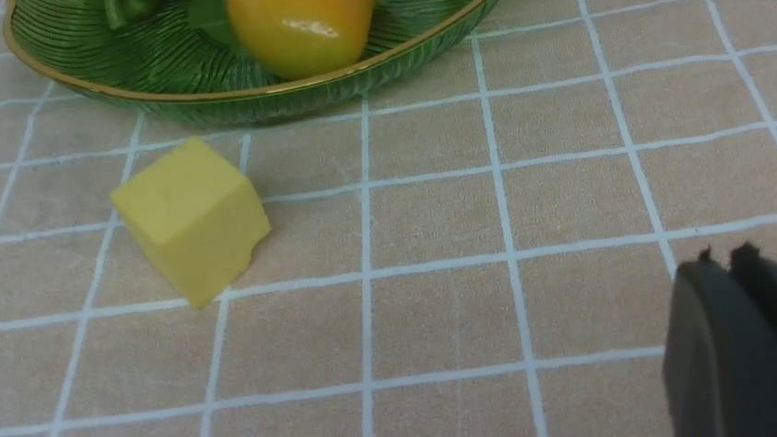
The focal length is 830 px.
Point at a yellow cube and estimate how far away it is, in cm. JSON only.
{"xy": [188, 206], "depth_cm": 26.2}
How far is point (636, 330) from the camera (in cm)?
24.4
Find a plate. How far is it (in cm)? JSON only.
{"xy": [168, 66], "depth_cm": 37.5}
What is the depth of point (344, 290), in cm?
27.1
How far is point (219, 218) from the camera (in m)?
0.264
